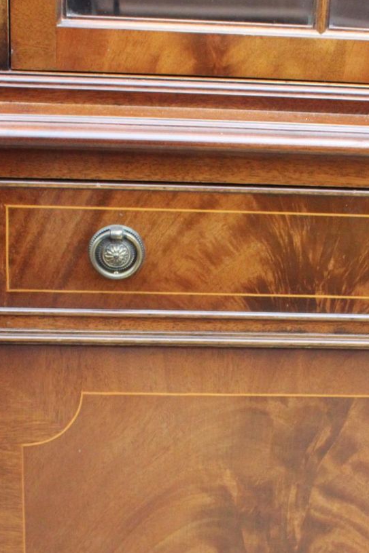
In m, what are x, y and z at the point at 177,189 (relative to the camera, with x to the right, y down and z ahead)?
(-0.01, -0.08, 1.20)

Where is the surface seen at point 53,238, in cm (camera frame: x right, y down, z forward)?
(-13, -4, 121)

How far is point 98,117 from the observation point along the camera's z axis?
1200mm

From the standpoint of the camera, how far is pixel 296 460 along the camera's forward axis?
1302 millimetres

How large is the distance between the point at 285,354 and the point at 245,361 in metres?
0.04

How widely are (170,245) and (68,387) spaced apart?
19cm

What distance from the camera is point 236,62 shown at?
48.7 inches

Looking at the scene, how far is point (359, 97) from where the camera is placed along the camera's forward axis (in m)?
1.24

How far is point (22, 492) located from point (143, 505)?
0.13 m

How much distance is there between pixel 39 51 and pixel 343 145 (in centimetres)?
31

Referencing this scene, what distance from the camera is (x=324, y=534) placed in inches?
52.3

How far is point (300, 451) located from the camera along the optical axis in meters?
1.30

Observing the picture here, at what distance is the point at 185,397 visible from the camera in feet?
4.18

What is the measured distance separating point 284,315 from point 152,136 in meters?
0.23

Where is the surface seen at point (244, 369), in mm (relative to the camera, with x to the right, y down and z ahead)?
(63, 96, 1266)

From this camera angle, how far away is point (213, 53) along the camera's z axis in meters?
1.23

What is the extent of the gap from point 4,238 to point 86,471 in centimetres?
27

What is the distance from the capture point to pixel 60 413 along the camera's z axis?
4.18 feet
